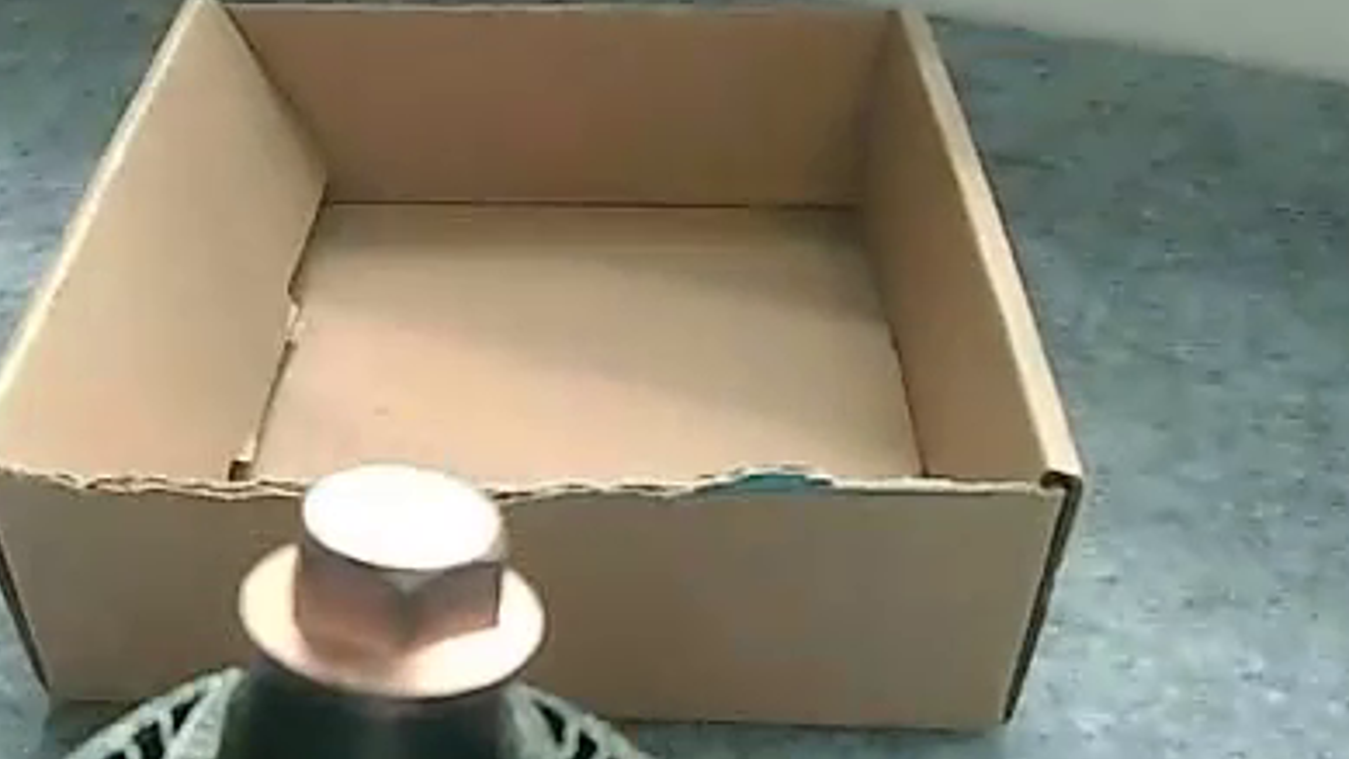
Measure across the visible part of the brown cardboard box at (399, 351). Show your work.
Physical span: about 15.5 cm
Edge pixels: (15, 339), (1052, 373)
Apparent span = sqrt((1052 - 15)^2 + (373 - 339)^2) = 1038 px
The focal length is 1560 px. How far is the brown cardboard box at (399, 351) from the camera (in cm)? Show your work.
Depth = focal length * physical span / apparent span = 1560 * 15.5 / 1038 = 23.3 cm
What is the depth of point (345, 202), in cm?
36.1
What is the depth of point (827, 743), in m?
0.24
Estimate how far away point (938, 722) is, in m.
0.24
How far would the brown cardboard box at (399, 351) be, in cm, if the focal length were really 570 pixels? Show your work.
Depth = focal length * physical span / apparent span = 570 * 15.5 / 1038 = 8.5 cm
